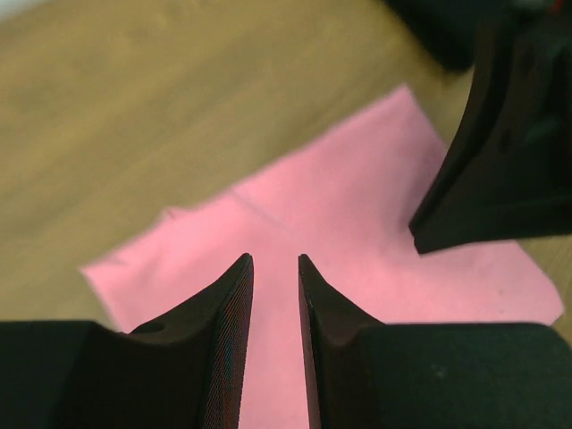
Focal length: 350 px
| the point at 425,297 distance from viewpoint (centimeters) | 25.7 |
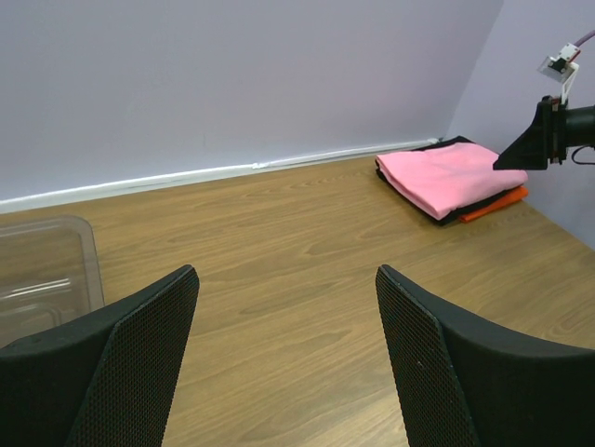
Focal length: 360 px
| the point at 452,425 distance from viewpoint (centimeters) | 7.6 |
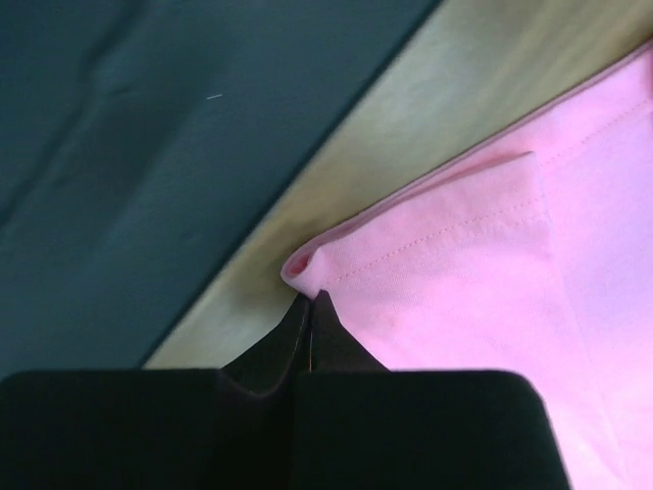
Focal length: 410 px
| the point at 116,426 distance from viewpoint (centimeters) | 3.2 |
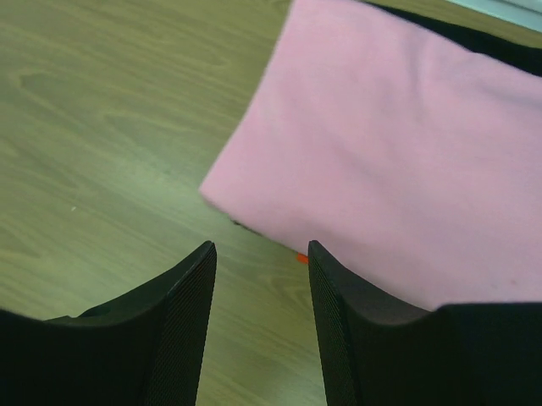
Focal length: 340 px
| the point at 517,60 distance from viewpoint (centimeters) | 24.8 |
